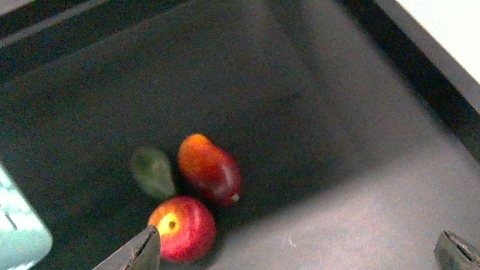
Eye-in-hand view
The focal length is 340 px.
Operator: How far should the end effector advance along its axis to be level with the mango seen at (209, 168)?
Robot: 11.4 inches.
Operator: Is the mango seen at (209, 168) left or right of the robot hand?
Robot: Left.
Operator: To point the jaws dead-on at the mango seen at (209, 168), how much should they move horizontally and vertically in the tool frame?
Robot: Left: 3.4 inches, down: 5.8 inches.
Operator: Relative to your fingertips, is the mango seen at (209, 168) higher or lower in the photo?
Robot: Higher.
